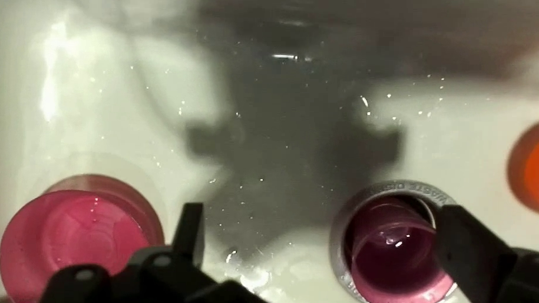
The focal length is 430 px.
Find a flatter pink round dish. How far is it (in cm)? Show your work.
Pixel: (72, 228)
Opposite edges: (1, 274), (136, 205)
Size in the image = sqrt((136 - 1)**2 + (274 - 205)**2) = 152 px
True size ~ 11.9 cm
Distance from the camera = focal length * true size / size in the image = 430 * 11.9 / 152 = 33.7 cm
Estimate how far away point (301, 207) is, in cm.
35.3
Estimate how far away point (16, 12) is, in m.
0.325
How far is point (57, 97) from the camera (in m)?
0.354
